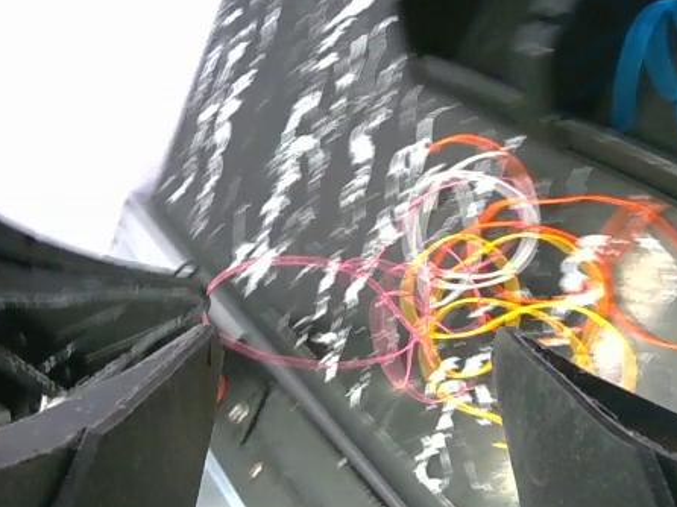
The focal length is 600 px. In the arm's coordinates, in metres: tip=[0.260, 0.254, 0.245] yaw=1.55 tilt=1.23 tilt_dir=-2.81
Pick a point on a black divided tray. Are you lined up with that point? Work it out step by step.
Black divided tray: pixel (560, 6)
Spot straight below the gripper: (661, 363)
Gap right in the image ≈ 0.000 m
Gap up in the image ≈ 0.168 m
Image right, in the arm's axes = (cos(yaw), sin(yaw)) = (cos(1.55), sin(1.55)) = (0.021, 1.000)
Image up, in the arm's axes = (-sin(yaw), cos(yaw)) = (-1.000, 0.021)
Move = gap right × image right + gap up × image up = 0.000 × (0.021, 1.000) + 0.168 × (-1.000, 0.021) = (-0.168, 0.004) m
Goal = tip + move = (0.260, 0.254) + (-0.168, 0.004) = (0.092, 0.258) m
Length of the move = √((-0.168)² + 0.004²) = 0.168 m
Lined up (within 0.02 m)? 0.168 ≥ 0.02, so no
